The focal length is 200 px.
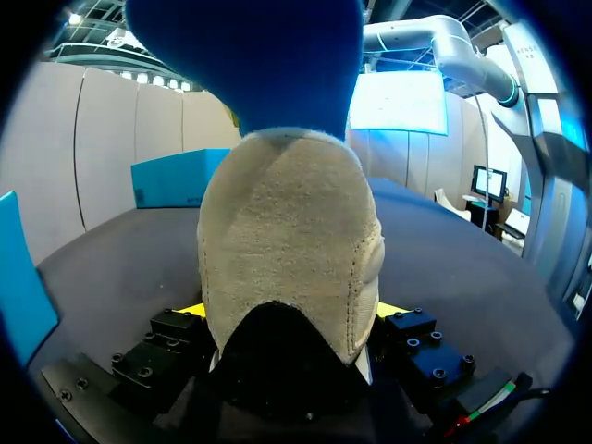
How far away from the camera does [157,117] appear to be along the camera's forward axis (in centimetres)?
155.8

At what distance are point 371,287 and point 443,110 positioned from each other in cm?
197.0

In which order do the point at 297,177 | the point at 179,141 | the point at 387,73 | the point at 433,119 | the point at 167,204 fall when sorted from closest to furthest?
the point at 297,177 → the point at 167,204 → the point at 433,119 → the point at 387,73 → the point at 179,141

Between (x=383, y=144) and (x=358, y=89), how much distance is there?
0.70 meters

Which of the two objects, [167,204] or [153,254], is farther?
[167,204]

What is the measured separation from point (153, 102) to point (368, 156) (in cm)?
256.6

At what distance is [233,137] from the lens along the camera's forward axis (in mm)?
2509

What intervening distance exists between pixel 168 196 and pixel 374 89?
2.06 meters

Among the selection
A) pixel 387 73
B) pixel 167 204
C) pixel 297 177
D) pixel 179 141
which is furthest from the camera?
pixel 179 141

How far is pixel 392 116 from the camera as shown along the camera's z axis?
1.50 meters

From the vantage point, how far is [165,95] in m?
1.52

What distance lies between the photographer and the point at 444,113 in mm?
1126

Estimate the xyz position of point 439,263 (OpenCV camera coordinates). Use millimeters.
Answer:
(184, 46, 195)

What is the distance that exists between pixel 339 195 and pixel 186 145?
2.78 meters

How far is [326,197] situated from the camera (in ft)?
0.21

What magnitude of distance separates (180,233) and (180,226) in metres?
0.04

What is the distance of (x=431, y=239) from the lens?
0.856 ft

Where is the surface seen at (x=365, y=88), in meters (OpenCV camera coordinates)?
(0.744, -1.444, 1.572)

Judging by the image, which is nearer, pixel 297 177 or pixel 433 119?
pixel 297 177

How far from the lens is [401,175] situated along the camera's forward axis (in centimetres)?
197.2

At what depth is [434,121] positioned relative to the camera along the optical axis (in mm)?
1234

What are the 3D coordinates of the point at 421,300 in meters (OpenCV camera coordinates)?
(0.116, 0.067, 0.142)

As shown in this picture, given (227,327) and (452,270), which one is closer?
(227,327)
